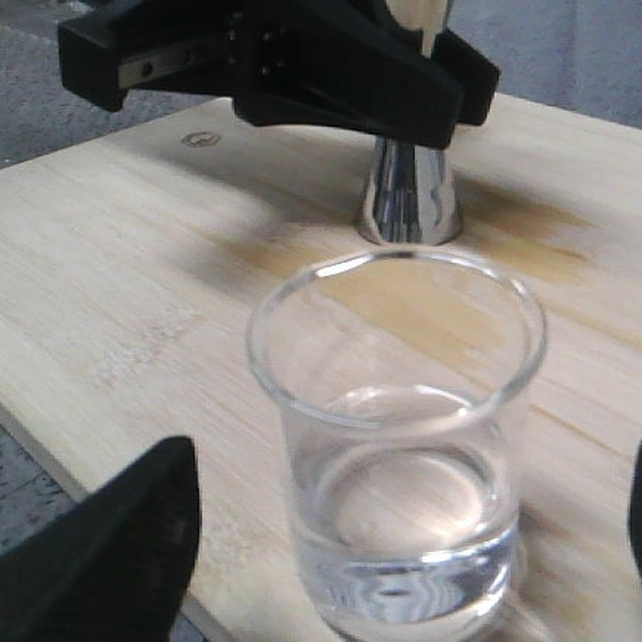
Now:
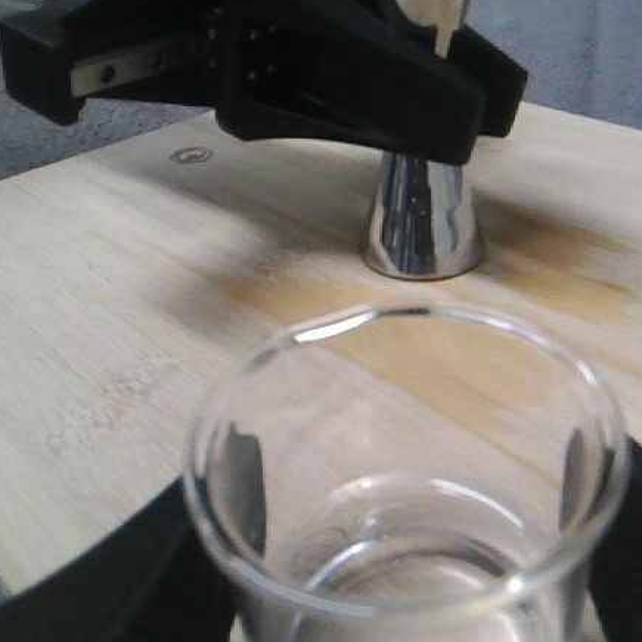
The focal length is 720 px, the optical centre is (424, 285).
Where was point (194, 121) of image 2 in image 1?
[200, 109]
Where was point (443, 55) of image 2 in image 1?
[427, 55]
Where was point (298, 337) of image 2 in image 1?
[318, 272]
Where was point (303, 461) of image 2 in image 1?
[317, 375]
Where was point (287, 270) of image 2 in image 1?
[291, 240]
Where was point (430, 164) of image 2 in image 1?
[417, 148]
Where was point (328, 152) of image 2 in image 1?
[325, 138]
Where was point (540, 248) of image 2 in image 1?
[511, 222]
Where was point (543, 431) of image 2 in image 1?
[507, 365]
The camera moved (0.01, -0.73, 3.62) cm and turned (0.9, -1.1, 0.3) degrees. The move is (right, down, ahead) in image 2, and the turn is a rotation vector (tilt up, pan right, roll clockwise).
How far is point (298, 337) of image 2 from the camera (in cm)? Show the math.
Match in image 1: (318, 272)
Lens distortion: small
Without the rotation = (318, 272) rotated by (-0.9, 1.1, -0.3) degrees = (332, 284)
Disparity in y = 284 - 337 = -53 px
Pixels from centre = 284 - 285 = -1 px
Depth = (focal length * move down - pixels from centre * move ahead) / disparity = (720 * (-0.73) - (-1) * 3.62) / (-53) = (-525.6 - (-3.62)) / (-53) = -521.98 / (-53) = 9.8 cm
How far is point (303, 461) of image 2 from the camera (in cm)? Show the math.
Match in image 1: (317, 375)
Lens distortion: small
Without the rotation = (317, 375) rotated by (-0.9, 1.1, -0.3) degrees = (331, 387)
Disparity in y = 387 - 461 = -74 px
Pixels from centre = 387 - 285 = 102 px
Depth = (focal length * move down - pixels from centre * move ahead) / disparity = (720 * (-0.73) - 102 * 3.62) / (-74) = (-525.6 - 369.24) / (-74) = -894.84 / (-74) = 12.1 cm
